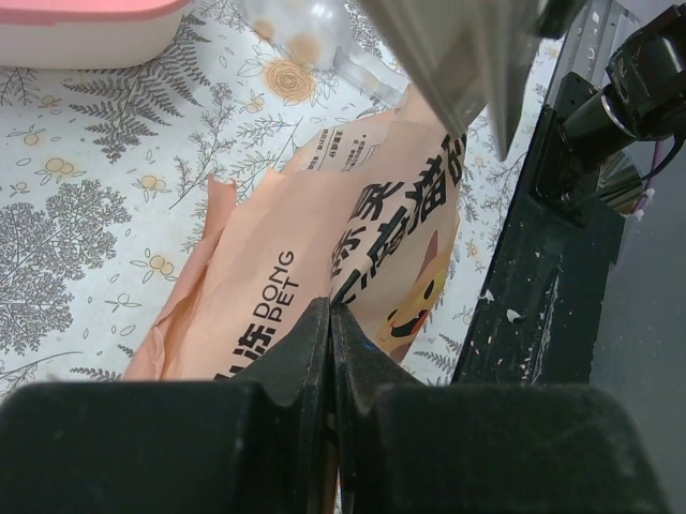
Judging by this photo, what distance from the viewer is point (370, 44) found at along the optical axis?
413 mm

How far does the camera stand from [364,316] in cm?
16.4

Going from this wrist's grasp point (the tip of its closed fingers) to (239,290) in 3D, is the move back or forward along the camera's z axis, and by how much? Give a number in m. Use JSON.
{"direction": "forward", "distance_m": 0.028}

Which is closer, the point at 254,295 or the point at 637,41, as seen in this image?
the point at 254,295

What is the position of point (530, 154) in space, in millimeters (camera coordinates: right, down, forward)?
(204, -111, 435)

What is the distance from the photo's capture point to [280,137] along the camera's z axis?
34.6cm

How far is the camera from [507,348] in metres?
0.35

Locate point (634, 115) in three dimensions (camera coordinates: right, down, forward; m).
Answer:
(0.261, -0.127, 0.362)

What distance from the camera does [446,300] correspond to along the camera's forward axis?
34.5 cm

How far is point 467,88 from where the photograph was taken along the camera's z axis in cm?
11.3

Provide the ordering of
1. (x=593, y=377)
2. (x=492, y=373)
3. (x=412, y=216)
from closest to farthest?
(x=412, y=216) < (x=492, y=373) < (x=593, y=377)

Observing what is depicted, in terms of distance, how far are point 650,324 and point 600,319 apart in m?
0.07

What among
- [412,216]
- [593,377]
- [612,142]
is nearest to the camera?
[412,216]

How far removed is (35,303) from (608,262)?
0.49 meters

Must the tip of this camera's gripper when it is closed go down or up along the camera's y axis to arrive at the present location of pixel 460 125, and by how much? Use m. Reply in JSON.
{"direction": "up", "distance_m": 0.058}

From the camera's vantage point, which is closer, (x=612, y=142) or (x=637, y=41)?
(x=637, y=41)

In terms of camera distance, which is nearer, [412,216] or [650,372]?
[412,216]

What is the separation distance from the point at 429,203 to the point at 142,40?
0.24 meters

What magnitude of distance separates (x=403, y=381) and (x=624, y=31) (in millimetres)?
714

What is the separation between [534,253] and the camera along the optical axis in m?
0.40

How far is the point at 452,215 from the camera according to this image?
19.2cm

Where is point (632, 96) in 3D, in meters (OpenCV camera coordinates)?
(0.255, -0.141, 0.355)

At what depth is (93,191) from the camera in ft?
0.94

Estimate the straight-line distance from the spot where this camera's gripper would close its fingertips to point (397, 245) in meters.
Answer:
0.04

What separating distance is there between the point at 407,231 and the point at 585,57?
1.731ft

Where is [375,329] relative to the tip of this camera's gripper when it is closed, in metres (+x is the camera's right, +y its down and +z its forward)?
(0.019, 0.011, 0.031)

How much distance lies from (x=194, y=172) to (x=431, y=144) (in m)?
0.21
